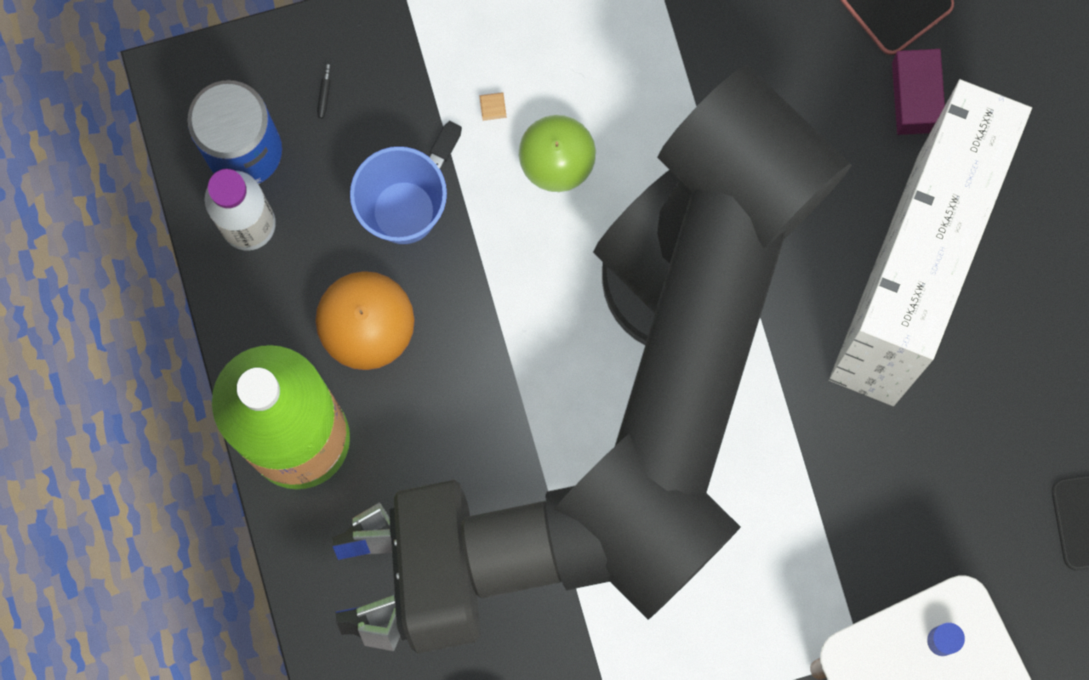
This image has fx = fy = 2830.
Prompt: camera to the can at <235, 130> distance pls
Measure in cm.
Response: Approx. 233 cm.

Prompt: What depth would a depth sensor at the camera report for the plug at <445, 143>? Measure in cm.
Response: Approx. 244 cm.

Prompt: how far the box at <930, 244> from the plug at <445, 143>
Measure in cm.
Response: Approx. 48 cm.

